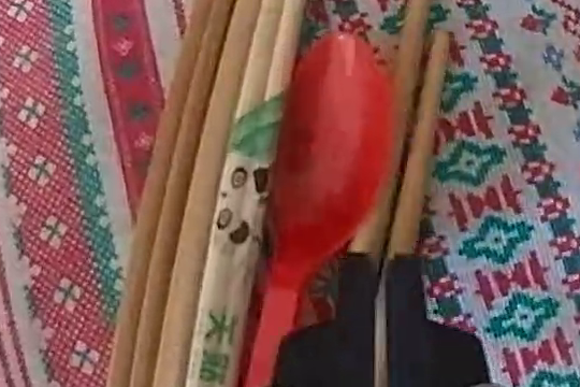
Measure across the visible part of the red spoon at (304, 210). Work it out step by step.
True size ≈ 2.0 cm
Edge pixels: (270, 205), (366, 221)
Size in the image = √((366 - 270)² + (221 - 205)²) = 97 px
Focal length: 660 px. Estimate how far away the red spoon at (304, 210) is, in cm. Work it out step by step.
Distance = focal length · true size / size in the image = 660 · 2.0 / 97 = 13.6 cm
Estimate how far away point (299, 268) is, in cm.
13.2
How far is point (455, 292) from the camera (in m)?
0.136
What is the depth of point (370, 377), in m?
0.086
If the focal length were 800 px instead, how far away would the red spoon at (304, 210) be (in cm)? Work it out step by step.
Distance = focal length · true size / size in the image = 800 · 2.0 / 97 = 16.5 cm
